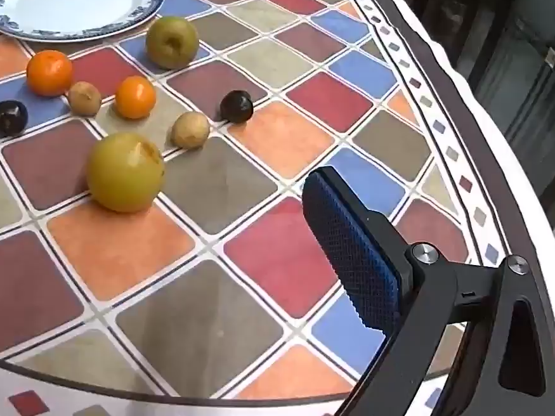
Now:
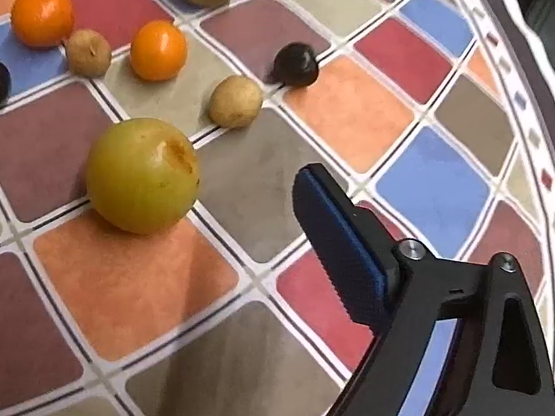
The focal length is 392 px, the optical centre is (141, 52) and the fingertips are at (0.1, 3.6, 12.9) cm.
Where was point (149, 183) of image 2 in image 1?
[130, 169]
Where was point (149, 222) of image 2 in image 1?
[129, 202]
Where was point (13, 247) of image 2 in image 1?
[31, 226]
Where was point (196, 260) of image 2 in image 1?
[163, 232]
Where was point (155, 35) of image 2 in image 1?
[133, 85]
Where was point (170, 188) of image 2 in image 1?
[143, 172]
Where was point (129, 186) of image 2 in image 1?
[114, 176]
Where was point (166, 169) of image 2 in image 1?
[141, 160]
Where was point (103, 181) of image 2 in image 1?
[97, 174]
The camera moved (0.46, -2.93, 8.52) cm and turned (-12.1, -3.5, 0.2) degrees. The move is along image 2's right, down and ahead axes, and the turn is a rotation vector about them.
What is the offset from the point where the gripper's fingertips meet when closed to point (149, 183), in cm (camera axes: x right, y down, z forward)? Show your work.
In image 1: (130, 169)
Lens distortion: small
With the camera's turn undone = (130, 169) rotated by (12.1, 3.5, -0.2) degrees = (154, 83)
Parallax in y = 83 - 183 = -100 px
Pixels from centre = 83 - 52 = 31 px
Depth = (focal length · move down - pixels from centre · move ahead) / parallax = (392 · (-2.93) - 31 · 8.52) / (-100) = (-1148.56 - 264.12) / (-100) = -1412.68 / (-100) = 14.1 cm
Right of the camera ≈ 0.3 cm
Down from the camera ≈ 4.9 cm
Offset = (right, down, depth) - fingertips = (0.3, 4.9, 14.1) - (0.1, 3.6, 12.9) = (0.2, 1.3, 1.2) cm
Between the fingers? maybe
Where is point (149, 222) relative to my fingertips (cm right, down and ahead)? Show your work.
In image 1: (129, 202)
Lens distortion: noticeable, but triangulation still works here
With the camera's turn undone = (129, 202) rotated by (12.1, 3.5, -0.2) degrees = (153, 113)
Parallax in y = 113 - 222 = -109 px
Pixels from centre = 113 - 52 = 61 px
Depth = (focal length · move down - pixels from centre · move ahead) / parallax = (392 · (-2.93) - 61 · 8.52) / (-109) = (-1148.56 - 519.72) / (-109) = -1668.28 / (-109) = 15.3 cm
Right of the camera ≈ 0.3 cm
Down from the camera ≈ 7.1 cm
Offset = (right, down, depth) - fingertips = (0.3, 7.1, 15.3) - (0.1, 3.6, 12.9) = (0.2, 3.5, 2.4) cm
Between the fingers? no
